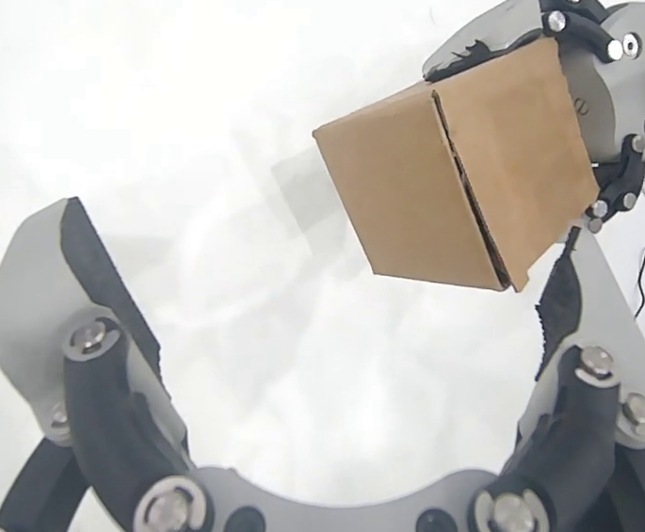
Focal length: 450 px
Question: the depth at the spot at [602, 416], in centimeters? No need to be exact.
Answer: 7 cm

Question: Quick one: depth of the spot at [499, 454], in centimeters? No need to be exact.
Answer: 37 cm

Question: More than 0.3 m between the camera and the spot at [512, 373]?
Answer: yes

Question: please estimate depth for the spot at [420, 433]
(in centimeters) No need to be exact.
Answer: 34 cm

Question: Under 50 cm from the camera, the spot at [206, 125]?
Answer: yes

